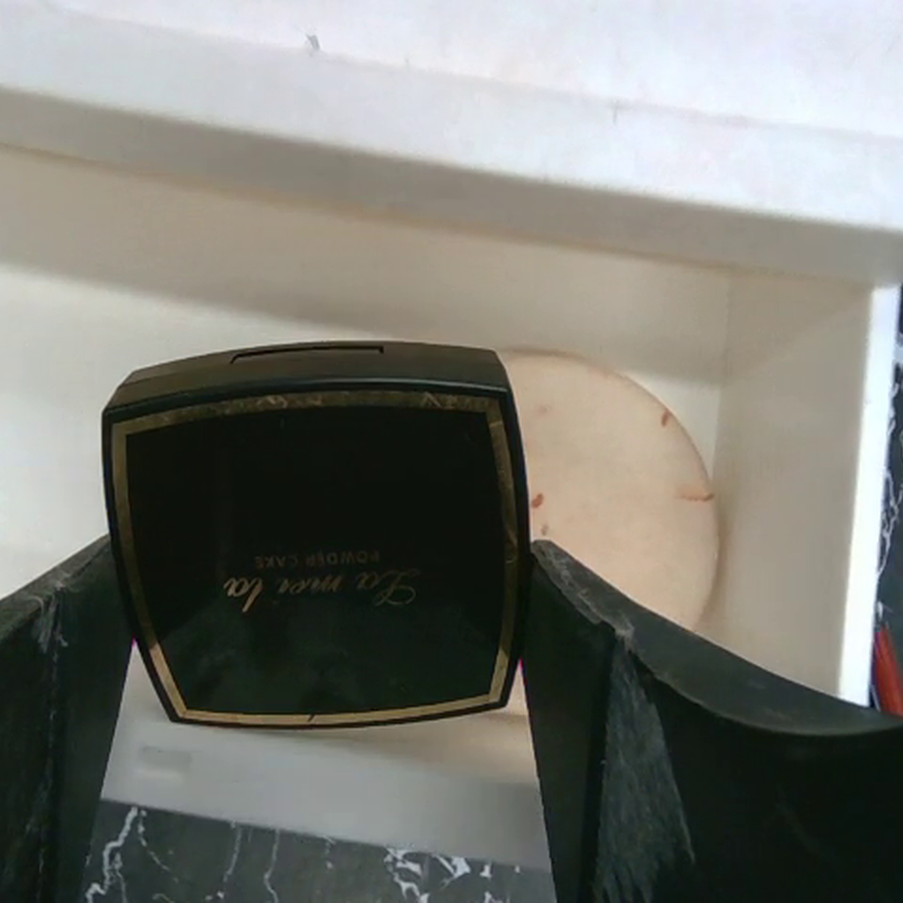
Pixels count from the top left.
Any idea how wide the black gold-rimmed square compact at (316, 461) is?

About 6.4cm.

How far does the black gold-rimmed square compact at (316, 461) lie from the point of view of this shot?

About 12.1cm.

